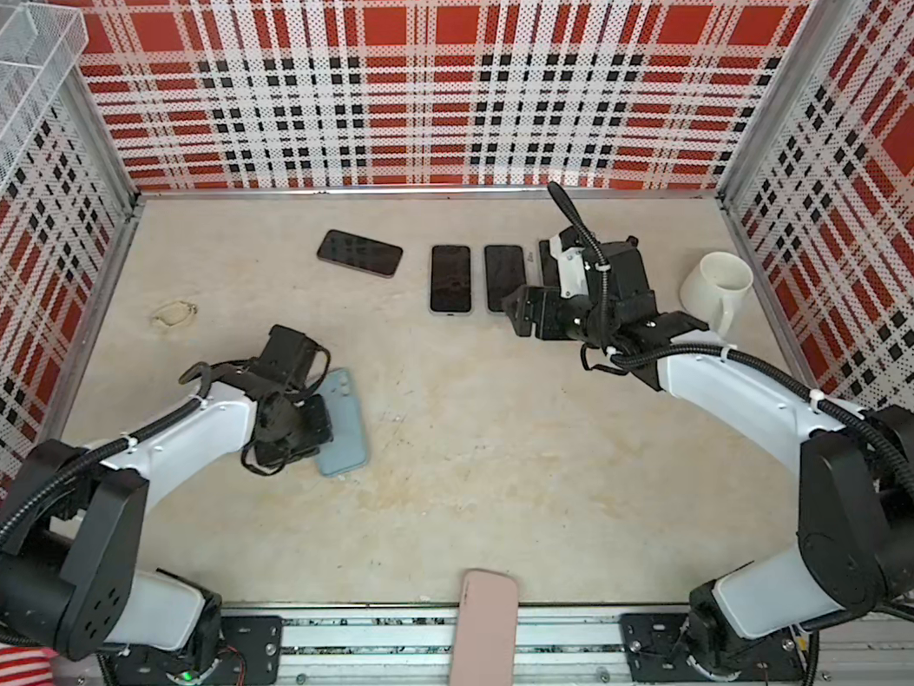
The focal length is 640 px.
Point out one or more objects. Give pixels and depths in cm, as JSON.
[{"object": "white ceramic mug", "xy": [714, 291], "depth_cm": 99.1}, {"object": "small beige tape ring", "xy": [176, 313], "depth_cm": 105.6}, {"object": "pink phone case", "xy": [487, 616], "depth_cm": 75.9}, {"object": "aluminium front rail", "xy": [347, 669], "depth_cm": 74.2}]
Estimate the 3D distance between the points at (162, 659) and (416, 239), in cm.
72.3
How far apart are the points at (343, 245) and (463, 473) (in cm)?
43.8
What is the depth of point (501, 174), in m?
1.280
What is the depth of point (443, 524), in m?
0.854
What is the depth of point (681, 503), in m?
0.863
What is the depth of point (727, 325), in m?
0.983
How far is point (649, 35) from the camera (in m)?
1.026
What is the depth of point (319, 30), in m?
1.015
